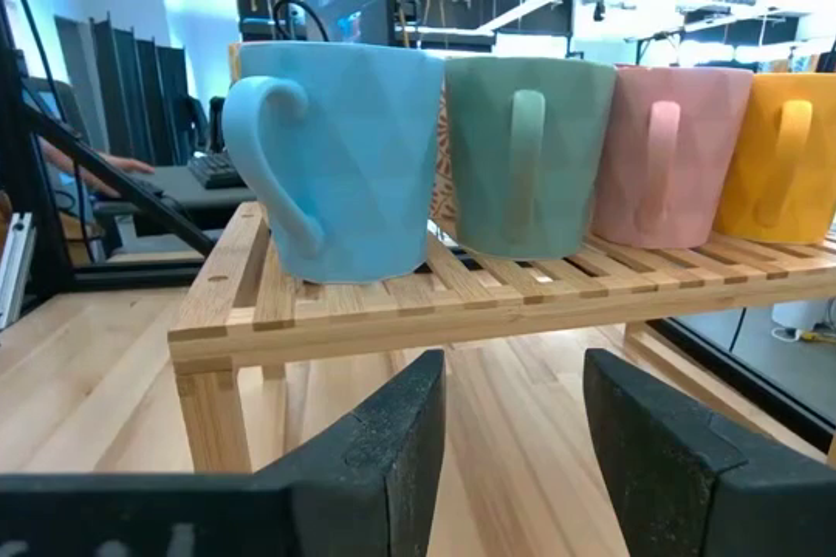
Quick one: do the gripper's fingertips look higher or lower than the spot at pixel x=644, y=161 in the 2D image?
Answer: In the 2D image, the gripper's fingertips appear lower than the spot at pixel x=644, y=161.
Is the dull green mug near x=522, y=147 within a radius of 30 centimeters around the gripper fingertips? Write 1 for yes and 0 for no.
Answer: 1
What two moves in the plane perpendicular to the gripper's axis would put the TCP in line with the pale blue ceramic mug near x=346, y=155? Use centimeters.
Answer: The alignment correction needed for the pale blue ceramic mug near x=346, y=155 in the end effector's frame is 6.2 centimeters to the left and 3.1 centimeters up.
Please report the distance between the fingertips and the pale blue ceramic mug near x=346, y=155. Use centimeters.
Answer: The pale blue ceramic mug near x=346, y=155 sits 13.3 centimeters from the gripper's fingertips.
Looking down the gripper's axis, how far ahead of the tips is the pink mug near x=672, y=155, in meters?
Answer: Counting only the direction the gripper points, the pink mug near x=672, y=155 is ahead of the jaw tips by 0.170 meters.
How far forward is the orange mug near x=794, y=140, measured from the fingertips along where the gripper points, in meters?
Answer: The forward distance from the fingertips along the tool axis to the orange mug near x=794, y=140 is 0.183 meters.
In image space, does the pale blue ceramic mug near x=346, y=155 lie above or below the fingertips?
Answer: In the image, the pale blue ceramic mug near x=346, y=155 is above the fingertips.
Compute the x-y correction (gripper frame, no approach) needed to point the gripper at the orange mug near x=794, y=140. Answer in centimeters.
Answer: To center the orange mug near x=794, y=140 on the tool axis, the gripper moves 16.4 centimeters to the right and 3.2 centimeters up.
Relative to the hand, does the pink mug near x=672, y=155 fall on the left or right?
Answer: To bring the tool in line with the pink mug near x=672, y=155, nudge it right.
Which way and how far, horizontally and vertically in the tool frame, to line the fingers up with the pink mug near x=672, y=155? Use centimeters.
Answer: In the gripper's own frame, pointing the fingers straight at the pink mug near x=672, y=155 calls for a shift of 9.3 centimeters to the right and 2.5 centimeters up.
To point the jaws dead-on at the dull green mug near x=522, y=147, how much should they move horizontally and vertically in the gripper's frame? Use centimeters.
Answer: To center the dull green mug near x=522, y=147 on the tool axis, the gripper moves 1.2 centimeters to the right and 3.1 centimeters up.
